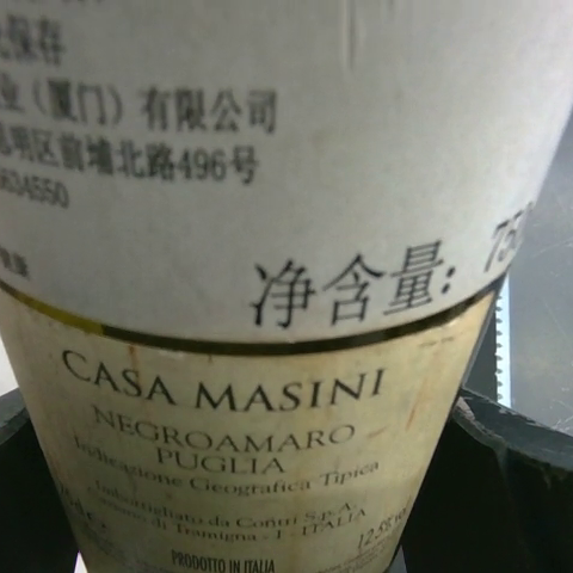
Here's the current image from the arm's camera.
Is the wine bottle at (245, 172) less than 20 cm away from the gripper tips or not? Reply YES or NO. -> YES
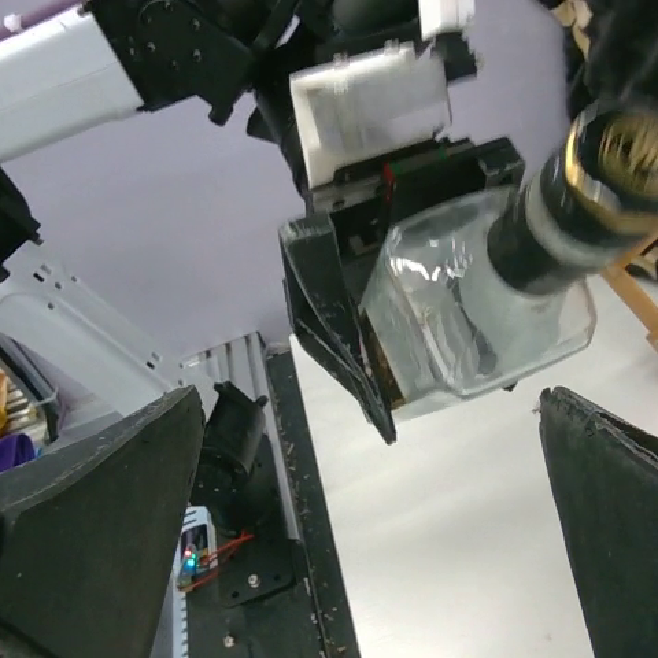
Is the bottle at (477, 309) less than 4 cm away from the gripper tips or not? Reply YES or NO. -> NO
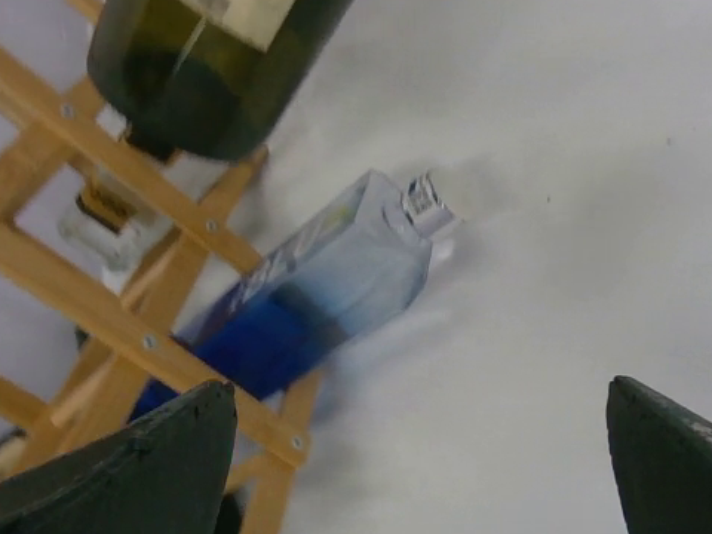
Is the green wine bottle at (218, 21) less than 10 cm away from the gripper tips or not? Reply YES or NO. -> NO
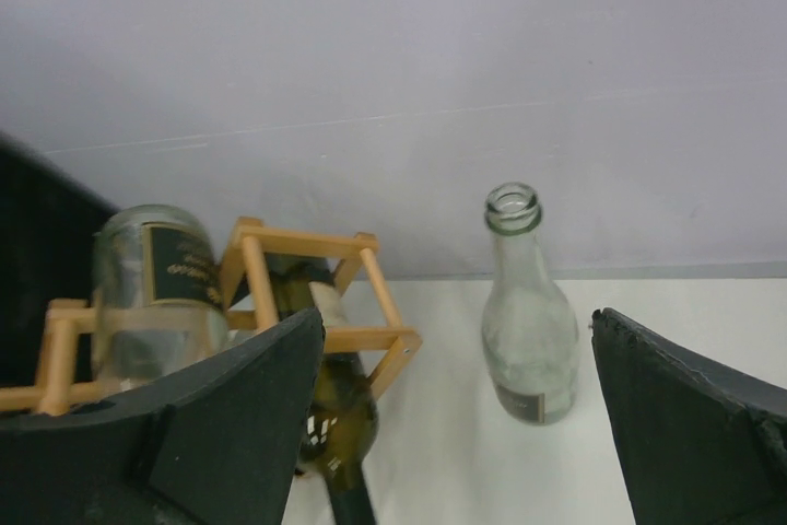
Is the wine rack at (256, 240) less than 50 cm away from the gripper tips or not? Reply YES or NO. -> YES
